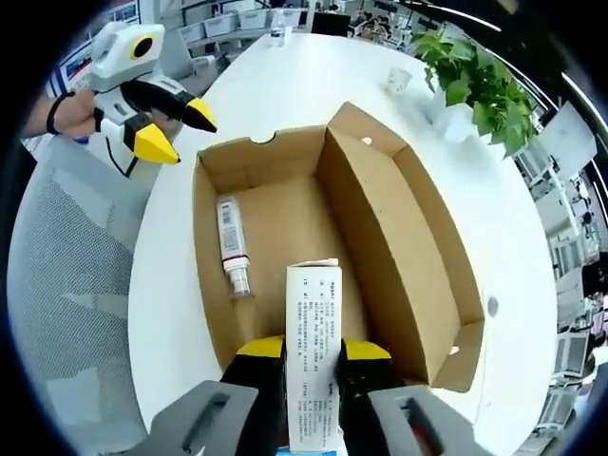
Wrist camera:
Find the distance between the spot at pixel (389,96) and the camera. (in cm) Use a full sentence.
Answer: In this image, the depth of the spot at pixel (389,96) is roughly 42.8 cm.
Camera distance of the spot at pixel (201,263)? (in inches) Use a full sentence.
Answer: The range from the camera to the spot at pixel (201,263) is 5.7 in.
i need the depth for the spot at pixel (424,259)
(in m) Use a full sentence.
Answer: The spot at pixel (424,259) is at a depth of 0.199 m.
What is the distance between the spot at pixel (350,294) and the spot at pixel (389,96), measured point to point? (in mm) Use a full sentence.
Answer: The direct distance between the spot at pixel (350,294) and the spot at pixel (389,96) works out to 550 mm.
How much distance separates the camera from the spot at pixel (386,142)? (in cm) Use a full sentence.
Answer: The distance from the camera to the spot at pixel (386,142) is 25.6 cm.
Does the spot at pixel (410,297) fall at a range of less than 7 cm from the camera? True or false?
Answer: false
